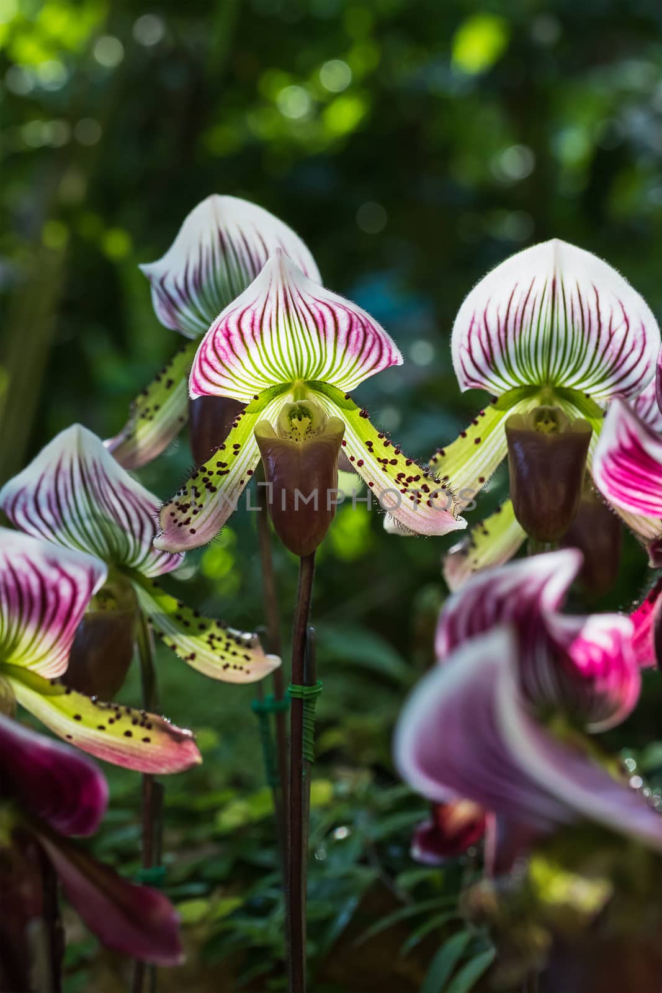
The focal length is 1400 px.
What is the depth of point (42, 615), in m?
0.43
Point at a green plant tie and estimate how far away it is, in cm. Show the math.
Location: (266, 732)
Edges: (269, 694), (270, 786)
Size in the image = √((270 - 269)² + (786 - 694)²) = 92 px
Physical size ≈ 3.8 cm
Distance from the camera = focal length × physical size / size in the image = 1400 × 3.8 / 92 = 57.8 cm
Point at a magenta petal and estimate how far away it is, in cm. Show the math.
Location: (116, 906)
Edges: (38, 832), (180, 961)
Size in the image = √((180 - 38)² + (961 - 832)²) = 192 px
Physical size ≈ 5.4 cm
Distance from the camera = focal length × physical size / size in the image = 1400 × 5.4 / 192 = 39.4 cm
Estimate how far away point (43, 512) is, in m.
0.50
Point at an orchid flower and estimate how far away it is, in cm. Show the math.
Location: (296, 372)
Edges: (248, 288), (412, 529)
Size in the image = √((412 - 248)² + (529 - 288)²) = 292 px
Physical size ≈ 9.9 cm
Distance from the camera = focal length × physical size / size in the image = 1400 × 9.9 / 292 = 47.5 cm
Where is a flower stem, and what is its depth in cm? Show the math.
Location: (272, 648)
Edges: (263, 486), (284, 850)
Size in the image = √((284 - 263)² + (850 - 486)²) = 365 px
Physical size ≈ 15.1 cm
Distance from the camera = focal length × physical size / size in the image = 1400 × 15.1 / 365 = 57.9 cm
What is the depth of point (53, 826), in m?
0.40
